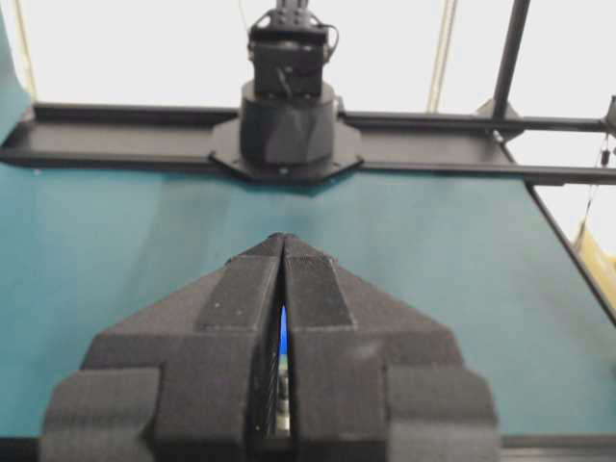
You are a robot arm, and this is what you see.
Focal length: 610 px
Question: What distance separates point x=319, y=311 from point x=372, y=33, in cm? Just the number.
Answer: 136.2

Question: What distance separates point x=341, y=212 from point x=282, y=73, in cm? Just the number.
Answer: 17.2

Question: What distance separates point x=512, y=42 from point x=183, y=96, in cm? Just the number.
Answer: 77.2

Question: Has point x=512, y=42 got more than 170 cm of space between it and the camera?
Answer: No

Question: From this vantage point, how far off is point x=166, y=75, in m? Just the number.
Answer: 1.396

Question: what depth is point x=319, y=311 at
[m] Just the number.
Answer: 0.096

